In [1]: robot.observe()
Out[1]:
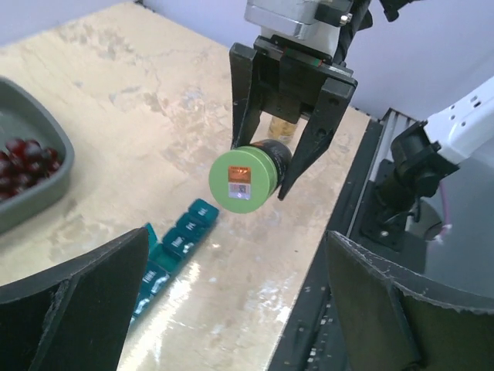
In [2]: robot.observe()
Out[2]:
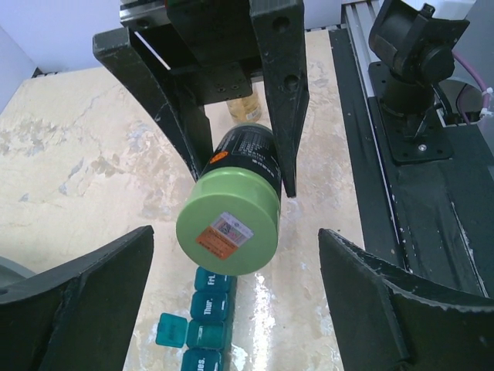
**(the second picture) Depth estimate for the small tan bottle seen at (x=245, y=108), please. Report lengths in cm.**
45.1 cm

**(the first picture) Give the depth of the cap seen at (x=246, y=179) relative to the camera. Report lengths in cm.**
22.4 cm

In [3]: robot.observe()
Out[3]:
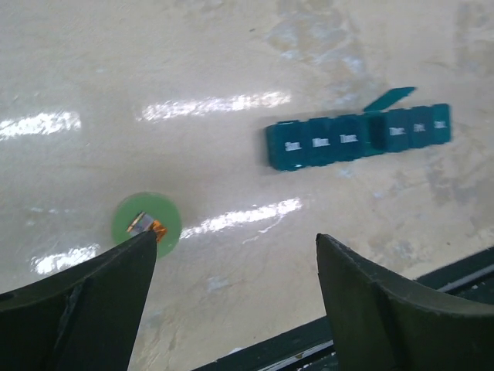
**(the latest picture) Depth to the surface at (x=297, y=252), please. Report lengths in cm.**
28.3 cm

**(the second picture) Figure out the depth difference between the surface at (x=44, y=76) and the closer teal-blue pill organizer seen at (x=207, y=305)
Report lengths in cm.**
42.0 cm

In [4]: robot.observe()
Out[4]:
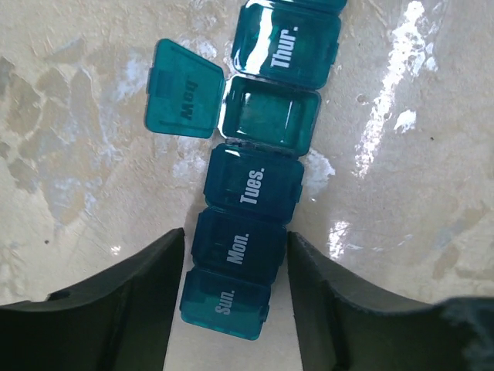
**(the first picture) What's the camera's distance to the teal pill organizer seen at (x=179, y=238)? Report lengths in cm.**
39.3 cm

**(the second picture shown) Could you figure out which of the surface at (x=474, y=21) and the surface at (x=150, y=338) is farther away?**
the surface at (x=474, y=21)

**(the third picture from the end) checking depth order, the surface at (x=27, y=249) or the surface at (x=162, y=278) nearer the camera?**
the surface at (x=162, y=278)

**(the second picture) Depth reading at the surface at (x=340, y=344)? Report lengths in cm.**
11.5 cm

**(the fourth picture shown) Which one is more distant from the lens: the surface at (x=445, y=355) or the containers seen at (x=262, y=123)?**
the containers seen at (x=262, y=123)

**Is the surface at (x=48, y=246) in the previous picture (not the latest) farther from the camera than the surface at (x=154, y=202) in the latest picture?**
yes

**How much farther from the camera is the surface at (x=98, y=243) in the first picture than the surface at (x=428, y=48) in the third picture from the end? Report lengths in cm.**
8.5 cm

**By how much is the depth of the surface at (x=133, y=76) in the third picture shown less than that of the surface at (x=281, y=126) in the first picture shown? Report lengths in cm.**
33.2 cm

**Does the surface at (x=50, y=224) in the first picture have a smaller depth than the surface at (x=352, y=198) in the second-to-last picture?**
no

